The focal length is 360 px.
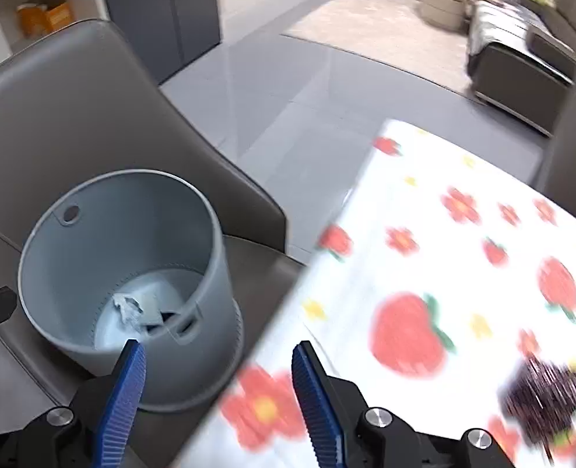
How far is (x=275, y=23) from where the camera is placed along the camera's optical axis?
238.5cm

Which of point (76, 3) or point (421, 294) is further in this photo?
point (76, 3)

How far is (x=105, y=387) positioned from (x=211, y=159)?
52.2cm

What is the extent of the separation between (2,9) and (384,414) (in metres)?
2.005

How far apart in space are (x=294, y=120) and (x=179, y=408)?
4.745 feet

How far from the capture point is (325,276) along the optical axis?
1.029ft

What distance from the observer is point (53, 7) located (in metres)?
1.171

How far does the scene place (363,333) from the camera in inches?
11.26

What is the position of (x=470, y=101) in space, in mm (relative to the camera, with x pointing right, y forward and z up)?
(1162, 1915, 814)

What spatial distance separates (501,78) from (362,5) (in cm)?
166.4

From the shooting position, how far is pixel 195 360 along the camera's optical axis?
13.94 inches

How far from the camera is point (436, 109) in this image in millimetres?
1808

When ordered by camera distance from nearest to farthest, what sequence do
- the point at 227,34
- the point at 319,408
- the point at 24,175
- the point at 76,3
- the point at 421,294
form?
the point at 319,408
the point at 421,294
the point at 24,175
the point at 76,3
the point at 227,34

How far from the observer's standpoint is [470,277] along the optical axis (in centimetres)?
32.5

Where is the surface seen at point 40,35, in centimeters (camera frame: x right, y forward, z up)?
(-109.7, 120.7, 98.3)

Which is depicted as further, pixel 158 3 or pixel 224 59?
pixel 224 59

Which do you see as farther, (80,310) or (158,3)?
(158,3)

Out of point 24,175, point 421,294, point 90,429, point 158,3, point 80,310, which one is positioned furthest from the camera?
point 158,3

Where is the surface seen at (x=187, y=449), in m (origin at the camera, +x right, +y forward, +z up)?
(-0.067, 0.220, -0.157)

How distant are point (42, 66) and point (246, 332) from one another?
514mm

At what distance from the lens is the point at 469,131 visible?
1.728 m

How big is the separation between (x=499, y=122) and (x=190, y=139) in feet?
6.558

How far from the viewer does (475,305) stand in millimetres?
308
